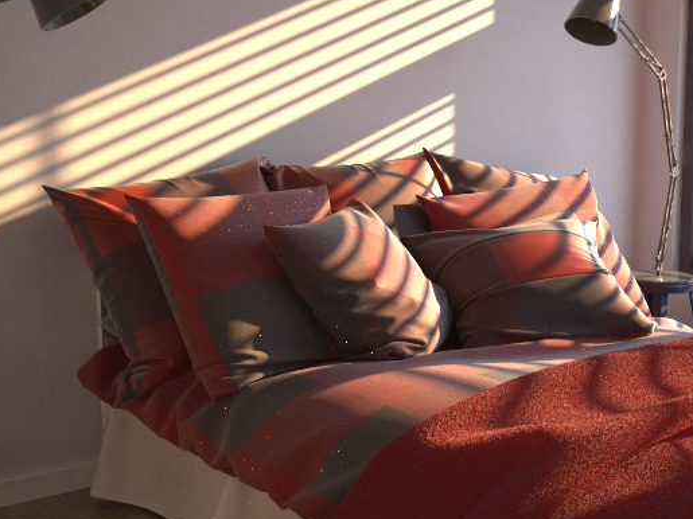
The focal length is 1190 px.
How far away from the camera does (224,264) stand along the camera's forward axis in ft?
10.7

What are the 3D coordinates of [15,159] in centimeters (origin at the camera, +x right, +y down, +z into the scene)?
(-97, -29, 360)

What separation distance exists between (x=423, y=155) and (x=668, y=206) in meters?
1.13

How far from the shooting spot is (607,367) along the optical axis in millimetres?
2761

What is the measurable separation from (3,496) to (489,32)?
2.41m

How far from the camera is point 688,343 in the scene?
2949mm

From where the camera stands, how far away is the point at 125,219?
11.4ft

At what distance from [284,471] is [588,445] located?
831 millimetres

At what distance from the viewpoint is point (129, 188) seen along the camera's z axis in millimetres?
3569

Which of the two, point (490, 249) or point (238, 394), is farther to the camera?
point (490, 249)

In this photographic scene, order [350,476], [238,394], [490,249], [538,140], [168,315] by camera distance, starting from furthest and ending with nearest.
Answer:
[538,140]
[490,249]
[168,315]
[238,394]
[350,476]

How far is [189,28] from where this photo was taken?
12.7 feet

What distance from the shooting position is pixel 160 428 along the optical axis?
3.27 meters

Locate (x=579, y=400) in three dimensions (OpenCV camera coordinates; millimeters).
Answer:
(520, 314, 2628)

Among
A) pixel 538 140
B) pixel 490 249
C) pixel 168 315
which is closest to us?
pixel 168 315

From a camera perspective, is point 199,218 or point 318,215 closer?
point 199,218

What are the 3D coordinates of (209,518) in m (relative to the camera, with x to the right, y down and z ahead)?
(-0.37, 0.71, 3.30)

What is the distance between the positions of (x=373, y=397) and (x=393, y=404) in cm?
8

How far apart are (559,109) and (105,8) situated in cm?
197

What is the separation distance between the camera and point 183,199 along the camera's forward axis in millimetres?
3353

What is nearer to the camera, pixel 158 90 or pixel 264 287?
pixel 264 287

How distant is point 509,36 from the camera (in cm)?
463

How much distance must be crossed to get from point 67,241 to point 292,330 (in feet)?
2.82
